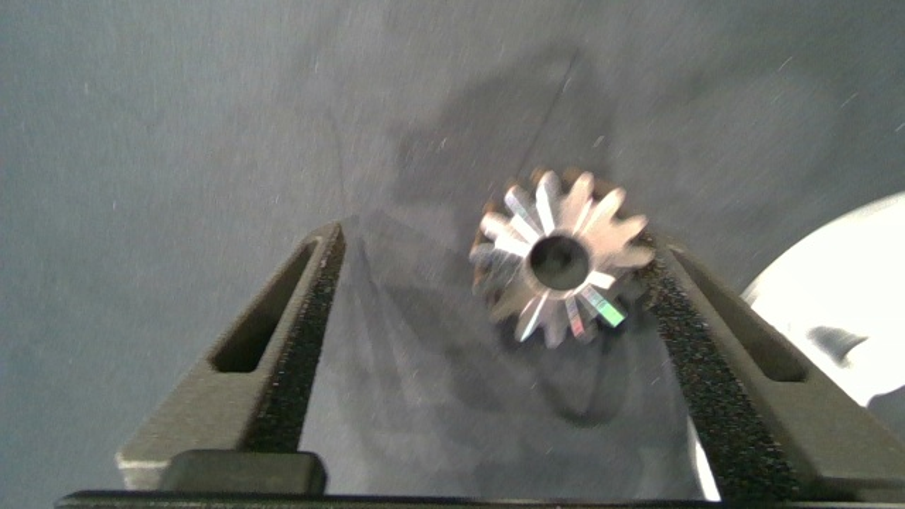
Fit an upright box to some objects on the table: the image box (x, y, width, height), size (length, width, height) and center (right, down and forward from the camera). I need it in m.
1. metal bevel gear: [469, 171, 184, 177]; [0.042, 0.042, 0.021]; [0.028, -0.001, 0.123] m

